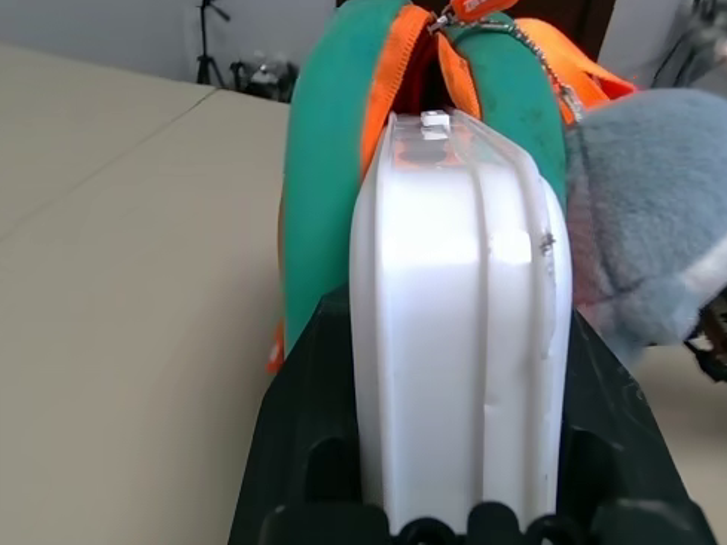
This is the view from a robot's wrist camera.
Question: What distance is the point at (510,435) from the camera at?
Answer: 7.6 cm

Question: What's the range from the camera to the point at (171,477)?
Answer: 31.3 cm

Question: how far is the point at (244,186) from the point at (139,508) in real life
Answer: 33.2 cm

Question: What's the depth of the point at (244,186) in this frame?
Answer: 56.2 cm

